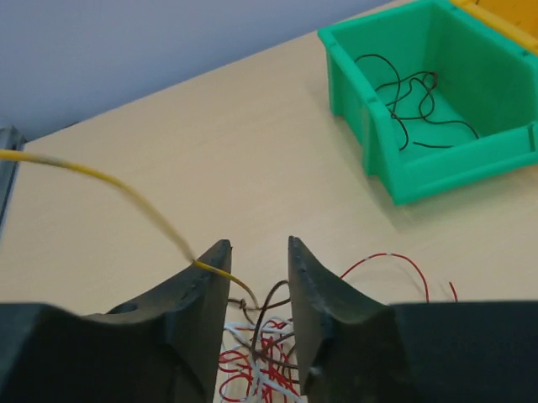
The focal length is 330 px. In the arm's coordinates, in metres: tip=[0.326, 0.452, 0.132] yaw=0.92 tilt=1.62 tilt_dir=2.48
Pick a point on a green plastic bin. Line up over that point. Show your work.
Green plastic bin: at (486, 88)
Spot straight below the gripper: (290, 334)
Offset right in the picture ≈ 0.178 m
Offset up in the picture ≈ 0.163 m
Picture right, in the arm's axes = (cos(yaw), sin(yaw)) = (cos(0.92), sin(0.92)) = (0.606, 0.796)
Picture up, in the arm's axes = (-sin(yaw), cos(yaw)) = (-0.796, 0.606)
Move = offset right × picture right + offset up × picture up = 0.178 × (0.606, 0.796) + 0.163 × (-0.796, 0.606) = (-0.022, 0.240) m
Target = tip + move = (0.326, 0.452) + (-0.022, 0.240) = (0.304, 0.692) m
Distance to move = √((-0.022)² + 0.240²) = 0.241 m
Lined up before the move (within 0.02 m)? 0.241 ≥ 0.02, so no
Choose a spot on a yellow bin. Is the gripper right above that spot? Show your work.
Yellow bin: at (519, 17)
Spot straight below the gripper: (290, 334)
Offset right in the picture ≈ 0.252 m
Offset up in the picture ≈ 0.271 m
Picture right, in the arm's axes = (cos(yaw), sin(yaw)) = (cos(0.92), sin(0.92)) = (0.606, 0.796)
Picture up, in the arm's axes = (-sin(yaw), cos(yaw)) = (-0.796, 0.606)
Move = offset right × picture right + offset up × picture up = 0.252 × (0.606, 0.796) + 0.271 × (-0.796, 0.606) = (-0.063, 0.365) m
Target = tip + move = (0.326, 0.452) + (-0.063, 0.365) = (0.263, 0.817) m
Distance to move = √((-0.063)² + 0.365²) = 0.370 m
Lined up (within 0.02 m)? 0.370 ≥ 0.02, so no
